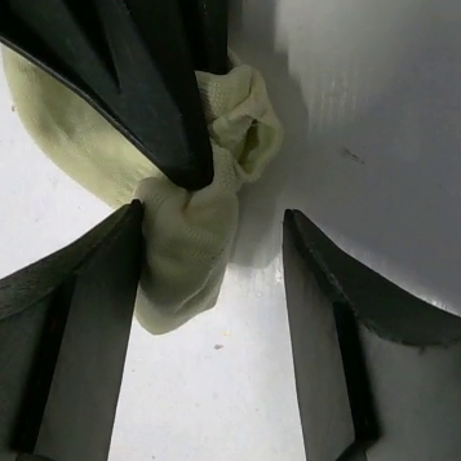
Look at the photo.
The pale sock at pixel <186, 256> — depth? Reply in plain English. 14.2cm or so.
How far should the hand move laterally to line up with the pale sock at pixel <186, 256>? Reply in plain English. Close to 0.7cm to the left.
